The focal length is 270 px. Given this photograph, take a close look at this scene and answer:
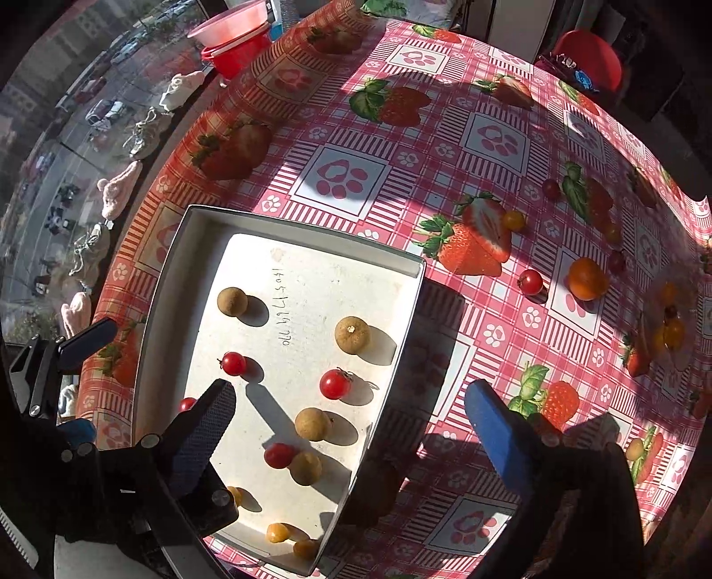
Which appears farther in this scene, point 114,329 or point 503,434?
point 114,329

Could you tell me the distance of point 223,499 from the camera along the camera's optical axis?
2.88 inches

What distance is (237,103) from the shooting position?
0.224m

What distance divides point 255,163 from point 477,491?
0.377m

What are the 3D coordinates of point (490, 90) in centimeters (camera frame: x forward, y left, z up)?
(23.1, -17.7, 26.8)

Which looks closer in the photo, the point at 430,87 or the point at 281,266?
the point at 281,266

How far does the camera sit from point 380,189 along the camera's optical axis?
0.225 meters

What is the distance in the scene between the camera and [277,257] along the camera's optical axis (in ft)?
0.722

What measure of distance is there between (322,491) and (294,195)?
26.2cm

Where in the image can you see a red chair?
(588, 58)

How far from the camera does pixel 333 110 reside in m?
0.245

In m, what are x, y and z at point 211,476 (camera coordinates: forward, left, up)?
(0.082, 0.054, -0.067)

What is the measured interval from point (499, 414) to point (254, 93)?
0.359 meters

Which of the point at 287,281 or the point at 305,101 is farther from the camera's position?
the point at 305,101

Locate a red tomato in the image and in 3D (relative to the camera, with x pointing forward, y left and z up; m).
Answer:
[531,282], at (0.184, -0.145, 0.018)

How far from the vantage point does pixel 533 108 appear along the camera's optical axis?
0.221 metres

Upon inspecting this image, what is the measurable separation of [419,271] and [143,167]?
1.169 meters

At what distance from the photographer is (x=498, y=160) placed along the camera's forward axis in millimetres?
215

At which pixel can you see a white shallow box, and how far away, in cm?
(169,285), 21.1 cm

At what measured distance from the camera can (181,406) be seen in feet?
0.638
